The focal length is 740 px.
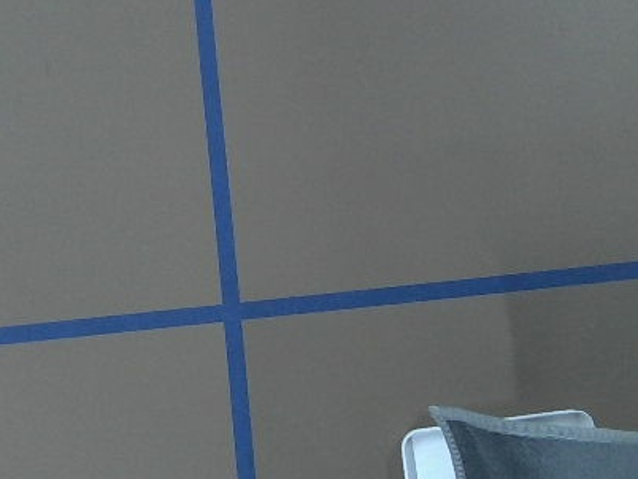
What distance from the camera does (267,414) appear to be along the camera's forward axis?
405 millimetres

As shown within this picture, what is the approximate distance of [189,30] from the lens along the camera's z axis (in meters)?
0.43

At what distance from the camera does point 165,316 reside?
41.1cm

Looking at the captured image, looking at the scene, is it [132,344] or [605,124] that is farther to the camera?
[605,124]

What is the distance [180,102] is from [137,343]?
14.1 cm

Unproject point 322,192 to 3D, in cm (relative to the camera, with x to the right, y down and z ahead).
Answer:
(0.2, -2.7, 42.4)

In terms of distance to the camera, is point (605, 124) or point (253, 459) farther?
point (605, 124)

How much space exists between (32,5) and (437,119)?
0.25 metres

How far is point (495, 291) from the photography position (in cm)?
41.9

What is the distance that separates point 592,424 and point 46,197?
1.084 feet

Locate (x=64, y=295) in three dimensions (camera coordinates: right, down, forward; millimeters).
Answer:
(-143, 32, 411)

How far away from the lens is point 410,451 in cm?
40.2

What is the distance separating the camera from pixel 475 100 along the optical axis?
0.43 meters

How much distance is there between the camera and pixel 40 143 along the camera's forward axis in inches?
16.66

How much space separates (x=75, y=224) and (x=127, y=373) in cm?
9.0

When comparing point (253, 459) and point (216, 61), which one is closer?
point (253, 459)

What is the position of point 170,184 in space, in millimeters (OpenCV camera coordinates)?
(-85, -31, 422)

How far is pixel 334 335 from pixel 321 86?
14.4 centimetres

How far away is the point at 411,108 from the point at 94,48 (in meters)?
0.19

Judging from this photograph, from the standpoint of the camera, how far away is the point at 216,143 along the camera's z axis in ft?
1.40

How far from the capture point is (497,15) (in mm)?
442
